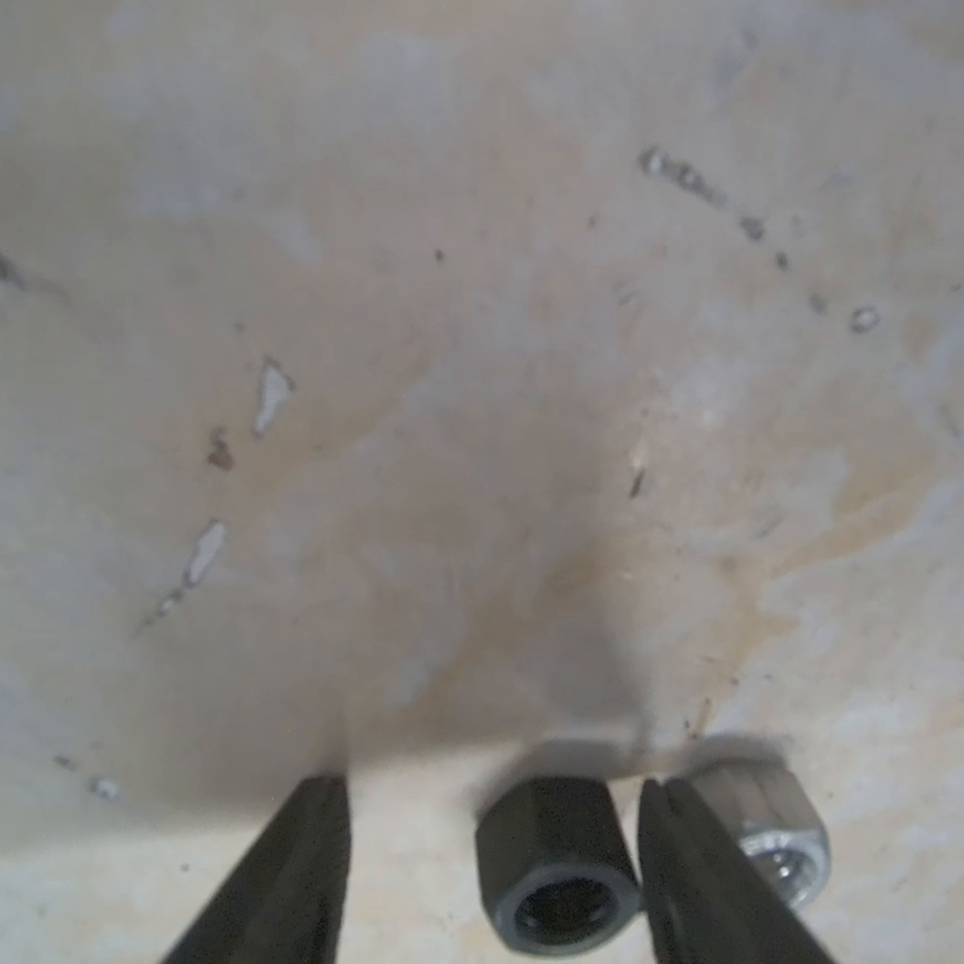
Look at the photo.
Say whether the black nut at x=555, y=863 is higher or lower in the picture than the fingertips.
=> Lower.
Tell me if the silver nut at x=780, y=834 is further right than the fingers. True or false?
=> True.
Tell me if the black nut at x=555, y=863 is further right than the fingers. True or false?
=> True.
